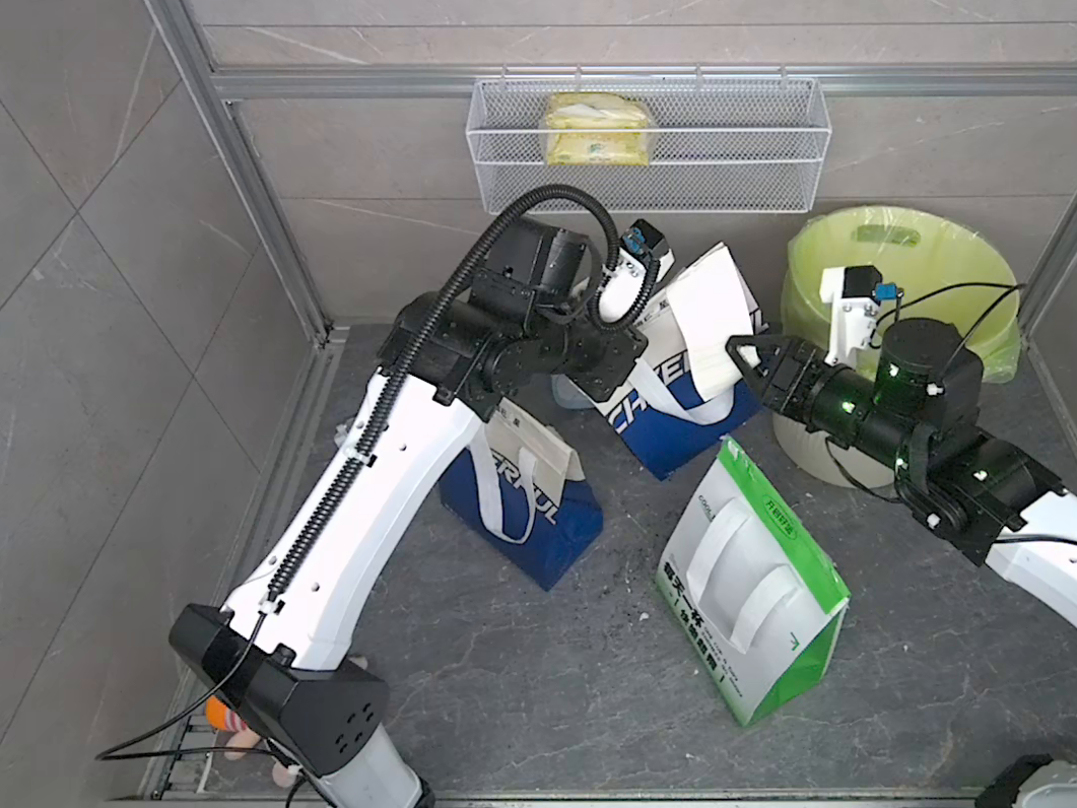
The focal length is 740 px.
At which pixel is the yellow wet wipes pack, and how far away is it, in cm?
(582, 129), 88.8 cm
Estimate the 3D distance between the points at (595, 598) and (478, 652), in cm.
15.3
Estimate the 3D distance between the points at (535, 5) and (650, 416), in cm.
52.2
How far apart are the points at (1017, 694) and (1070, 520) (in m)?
0.467
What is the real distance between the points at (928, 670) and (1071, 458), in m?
0.453
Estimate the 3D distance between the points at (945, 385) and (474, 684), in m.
0.637
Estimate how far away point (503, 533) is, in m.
0.858
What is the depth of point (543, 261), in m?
0.524
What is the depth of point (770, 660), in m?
0.725
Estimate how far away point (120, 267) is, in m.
0.801
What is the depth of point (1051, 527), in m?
0.498
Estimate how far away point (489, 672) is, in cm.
87.1
